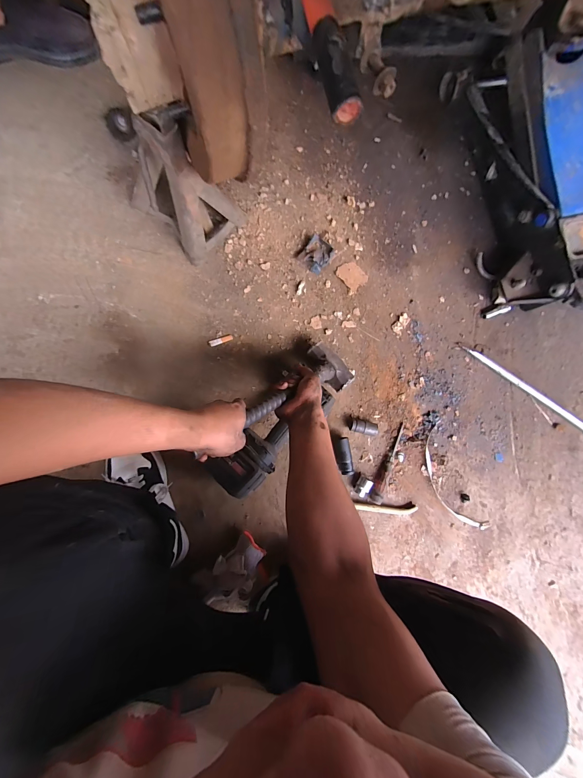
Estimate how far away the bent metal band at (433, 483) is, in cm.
70.0
